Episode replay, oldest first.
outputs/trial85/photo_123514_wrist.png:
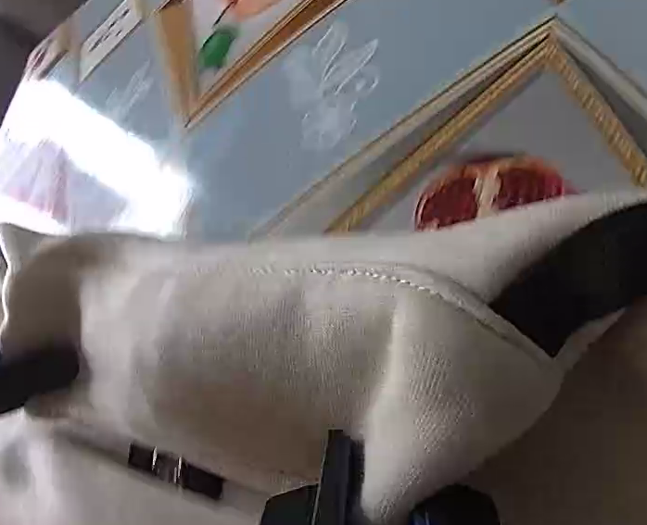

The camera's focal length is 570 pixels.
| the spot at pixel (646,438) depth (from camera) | 9 cm |
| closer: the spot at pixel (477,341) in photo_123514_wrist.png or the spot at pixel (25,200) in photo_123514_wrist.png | The spot at pixel (477,341) in photo_123514_wrist.png |
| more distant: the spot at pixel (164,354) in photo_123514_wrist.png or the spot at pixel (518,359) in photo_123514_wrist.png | The spot at pixel (164,354) in photo_123514_wrist.png |
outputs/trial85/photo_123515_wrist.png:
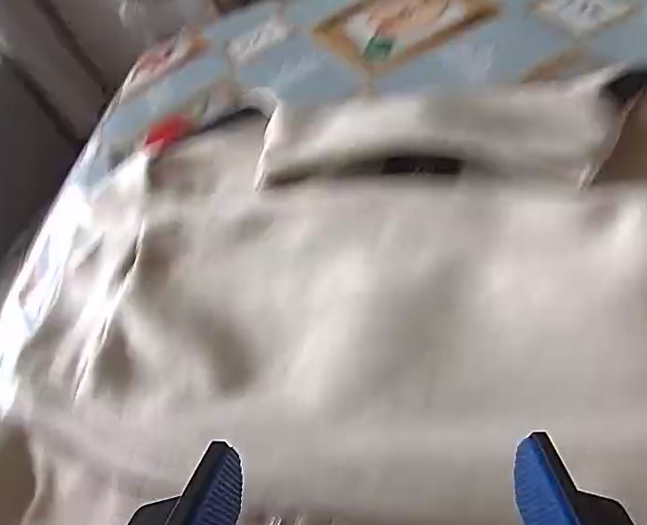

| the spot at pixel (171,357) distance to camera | 28 cm |
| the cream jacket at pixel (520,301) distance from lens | 22 cm |
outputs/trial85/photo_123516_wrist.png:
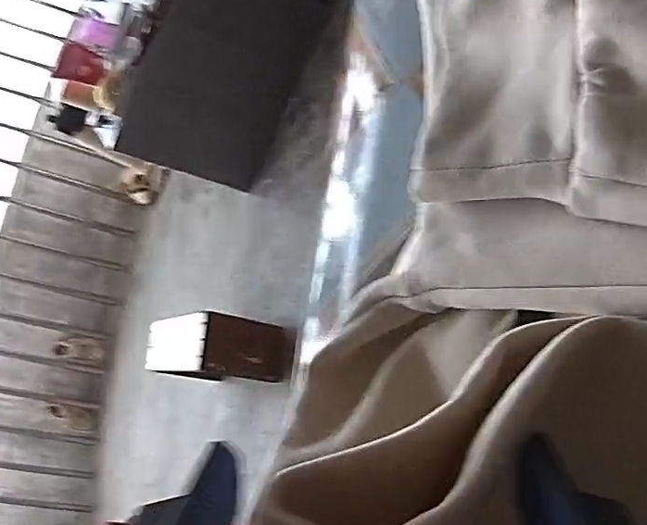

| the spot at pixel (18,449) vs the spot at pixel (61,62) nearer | The spot at pixel (61,62) |
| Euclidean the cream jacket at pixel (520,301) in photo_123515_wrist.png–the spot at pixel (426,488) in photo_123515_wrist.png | 9 cm |
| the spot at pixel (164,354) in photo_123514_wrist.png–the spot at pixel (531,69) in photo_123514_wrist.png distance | 12 cm |
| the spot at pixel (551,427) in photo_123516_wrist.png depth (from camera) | 11 cm |
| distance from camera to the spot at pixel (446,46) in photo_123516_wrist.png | 22 cm |
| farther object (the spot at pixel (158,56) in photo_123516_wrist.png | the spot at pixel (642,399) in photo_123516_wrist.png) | The spot at pixel (158,56) in photo_123516_wrist.png |
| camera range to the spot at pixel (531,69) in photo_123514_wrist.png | 15 cm |
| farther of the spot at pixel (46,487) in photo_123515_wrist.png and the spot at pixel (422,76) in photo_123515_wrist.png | The spot at pixel (422,76) in photo_123515_wrist.png |
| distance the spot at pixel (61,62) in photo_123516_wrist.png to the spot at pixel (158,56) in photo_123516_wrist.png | 33 cm |
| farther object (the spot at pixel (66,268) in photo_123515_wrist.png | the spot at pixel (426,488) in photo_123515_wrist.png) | The spot at pixel (66,268) in photo_123515_wrist.png |
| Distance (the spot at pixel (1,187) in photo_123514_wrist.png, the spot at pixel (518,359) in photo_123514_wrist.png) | 38 cm |
